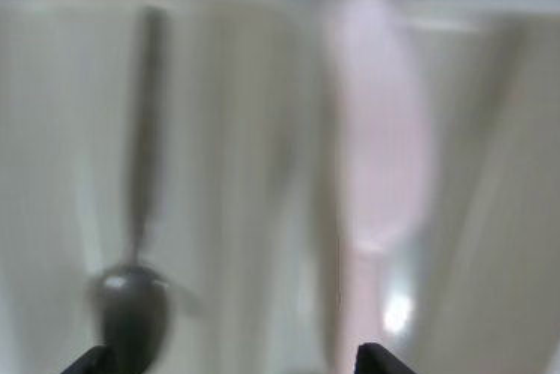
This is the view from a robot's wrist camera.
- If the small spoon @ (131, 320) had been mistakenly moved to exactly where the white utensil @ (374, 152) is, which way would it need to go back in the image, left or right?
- Left
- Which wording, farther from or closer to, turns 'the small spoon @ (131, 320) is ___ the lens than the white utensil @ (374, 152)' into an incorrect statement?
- Closer to
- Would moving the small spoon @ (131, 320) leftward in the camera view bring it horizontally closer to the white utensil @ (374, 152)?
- No
